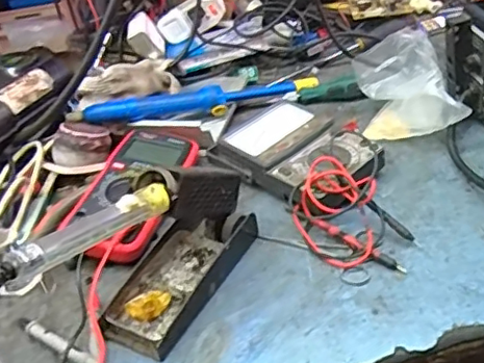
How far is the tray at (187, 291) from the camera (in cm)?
56.5
